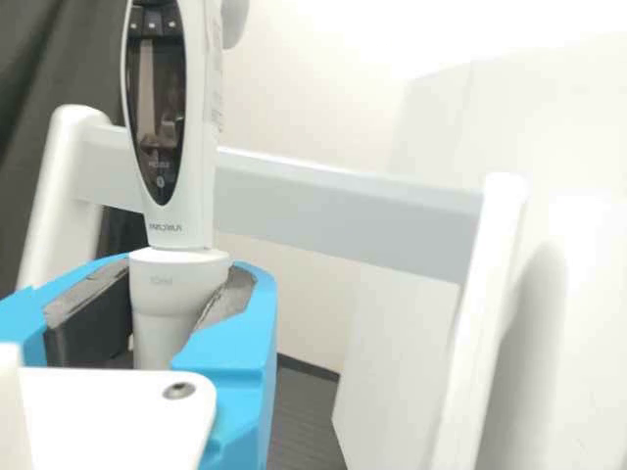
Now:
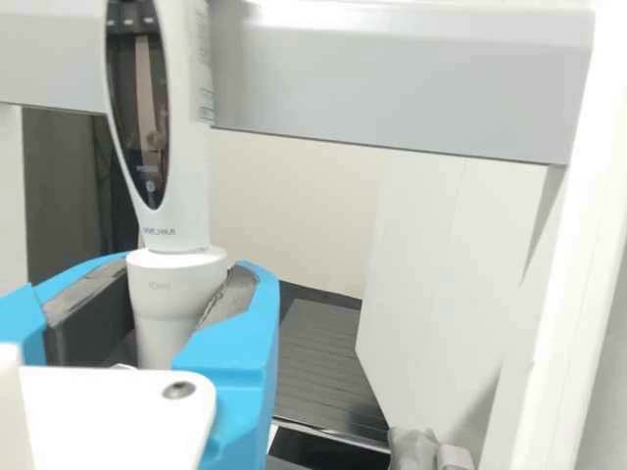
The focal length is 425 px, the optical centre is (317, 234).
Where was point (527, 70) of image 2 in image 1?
[442, 229]
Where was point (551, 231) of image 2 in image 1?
[456, 330]
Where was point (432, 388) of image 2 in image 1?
[392, 453]
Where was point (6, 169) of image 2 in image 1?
[84, 248]
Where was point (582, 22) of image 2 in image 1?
[474, 205]
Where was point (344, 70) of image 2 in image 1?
[333, 215]
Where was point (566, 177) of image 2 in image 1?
[465, 296]
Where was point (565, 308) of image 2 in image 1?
[462, 382]
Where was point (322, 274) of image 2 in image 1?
[308, 346]
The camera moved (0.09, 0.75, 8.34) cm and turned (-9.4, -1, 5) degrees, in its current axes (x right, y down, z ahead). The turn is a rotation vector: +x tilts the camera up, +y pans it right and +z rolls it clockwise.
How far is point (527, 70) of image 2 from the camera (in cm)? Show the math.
Same point in image 1: (442, 229)
Lens distortion: small
With the camera's turn undone = (442, 229) rotated by (9.4, 1, -5) degrees = (448, 147)
Disparity in x = 448 − 527 = -79 px
Pixels from centre = 448 − 317 = 131 px
Depth = (focal length × move right − pixels from centre × move ahead) ÷ disparity = (425 × 0.09 − 131 × 8.34) ÷ (-79) = (38.25 − 1092.54) ÷ (-79) = -1054.29 ÷ (-79) = 13.3 cm
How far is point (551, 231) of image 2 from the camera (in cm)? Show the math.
Same point in image 1: (456, 330)
Lens distortion: small
With the camera's turn undone = (456, 330) rotated by (9.4, 1, -5) degrees = (466, 247)
Disparity in x = 466 − 551 = -85 px
Pixels from centre = 466 − 317 = 149 px
Depth = (focal length × move right − pixels from centre × move ahead) ÷ disparity = (425 × 0.09 − 149 × 8.34) ÷ (-85) = (38.25 − 1242.66) ÷ (-85) = -1204.41 ÷ (-85) = 14.2 cm
